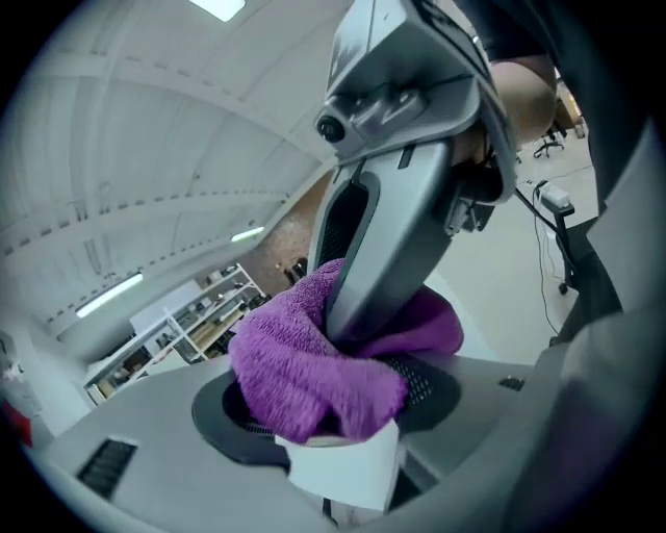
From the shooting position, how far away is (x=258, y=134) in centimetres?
181.2

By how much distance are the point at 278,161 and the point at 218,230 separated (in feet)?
7.14

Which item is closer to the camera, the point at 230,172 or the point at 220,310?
the point at 230,172

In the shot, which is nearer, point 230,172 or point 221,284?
point 230,172

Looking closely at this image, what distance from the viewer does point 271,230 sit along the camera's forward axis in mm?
5039

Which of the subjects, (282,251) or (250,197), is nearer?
(250,197)

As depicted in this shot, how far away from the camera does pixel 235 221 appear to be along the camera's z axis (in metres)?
3.63

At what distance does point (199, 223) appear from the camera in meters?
2.52

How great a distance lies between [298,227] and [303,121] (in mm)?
3038

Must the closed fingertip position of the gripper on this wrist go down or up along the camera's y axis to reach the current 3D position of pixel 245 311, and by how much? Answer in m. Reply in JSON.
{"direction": "down", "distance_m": 0.800}

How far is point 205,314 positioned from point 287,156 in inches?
138.91

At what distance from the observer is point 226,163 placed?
187.7 cm

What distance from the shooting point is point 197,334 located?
2113 millimetres

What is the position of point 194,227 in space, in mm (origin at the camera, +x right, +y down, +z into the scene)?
(-2687, -717, 2479)

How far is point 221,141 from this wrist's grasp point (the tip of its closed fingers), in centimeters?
253.3

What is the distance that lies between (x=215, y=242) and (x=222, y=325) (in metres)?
2.15

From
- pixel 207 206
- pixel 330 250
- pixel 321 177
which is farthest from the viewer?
pixel 321 177

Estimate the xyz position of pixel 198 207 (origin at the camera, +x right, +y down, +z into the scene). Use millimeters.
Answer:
(-2052, -871, 1934)

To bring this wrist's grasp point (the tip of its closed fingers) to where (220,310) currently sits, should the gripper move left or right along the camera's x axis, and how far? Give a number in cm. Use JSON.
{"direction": "left", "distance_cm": 232.7}

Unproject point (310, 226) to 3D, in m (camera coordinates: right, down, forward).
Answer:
(-0.621, -1.140, 4.675)

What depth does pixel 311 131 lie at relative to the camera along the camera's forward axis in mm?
2469

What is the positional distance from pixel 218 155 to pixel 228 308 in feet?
9.63

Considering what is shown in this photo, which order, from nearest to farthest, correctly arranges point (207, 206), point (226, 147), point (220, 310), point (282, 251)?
point (226, 147), point (207, 206), point (220, 310), point (282, 251)

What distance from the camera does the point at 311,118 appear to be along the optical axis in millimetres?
2107

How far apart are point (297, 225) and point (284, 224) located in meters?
0.45

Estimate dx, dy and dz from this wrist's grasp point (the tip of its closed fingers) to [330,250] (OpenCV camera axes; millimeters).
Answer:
(-9, -64, 14)

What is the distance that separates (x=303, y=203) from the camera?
451.1cm
